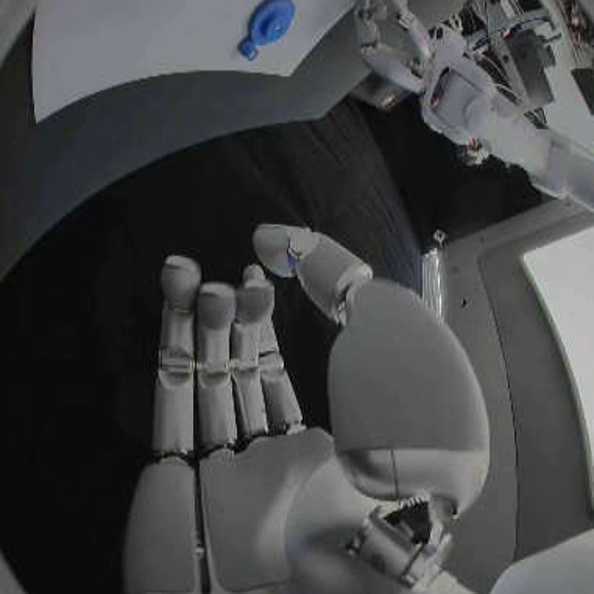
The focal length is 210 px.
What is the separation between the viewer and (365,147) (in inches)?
77.05

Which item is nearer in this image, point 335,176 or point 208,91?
point 208,91

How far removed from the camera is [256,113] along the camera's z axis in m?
0.379

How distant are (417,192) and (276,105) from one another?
307.6 centimetres

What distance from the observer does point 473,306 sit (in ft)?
6.698

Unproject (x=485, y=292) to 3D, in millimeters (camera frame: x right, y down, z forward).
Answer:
(2358, -78, 1985)

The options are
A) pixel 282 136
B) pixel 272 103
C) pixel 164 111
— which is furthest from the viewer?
pixel 282 136

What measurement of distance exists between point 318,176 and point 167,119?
1.094 m

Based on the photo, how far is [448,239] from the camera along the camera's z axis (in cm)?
286.4

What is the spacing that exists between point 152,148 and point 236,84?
14.8 cm

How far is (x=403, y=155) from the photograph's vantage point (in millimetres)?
2477

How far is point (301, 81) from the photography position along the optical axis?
0.373 meters

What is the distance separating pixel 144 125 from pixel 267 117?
0.317 metres

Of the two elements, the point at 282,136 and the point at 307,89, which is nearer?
the point at 307,89

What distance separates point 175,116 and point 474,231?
388.3 centimetres

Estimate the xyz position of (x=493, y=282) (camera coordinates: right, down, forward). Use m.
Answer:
(2.483, -0.177, 1.950)

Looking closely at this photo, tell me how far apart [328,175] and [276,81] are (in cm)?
103.9

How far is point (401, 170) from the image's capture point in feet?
8.569

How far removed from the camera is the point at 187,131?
275mm

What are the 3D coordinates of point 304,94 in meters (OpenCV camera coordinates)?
(0.016, -0.408, 0.437)

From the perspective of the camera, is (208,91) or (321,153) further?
(321,153)

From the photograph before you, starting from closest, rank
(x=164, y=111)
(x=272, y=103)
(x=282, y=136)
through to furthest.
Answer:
(x=164, y=111)
(x=272, y=103)
(x=282, y=136)

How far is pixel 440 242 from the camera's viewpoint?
9.522ft
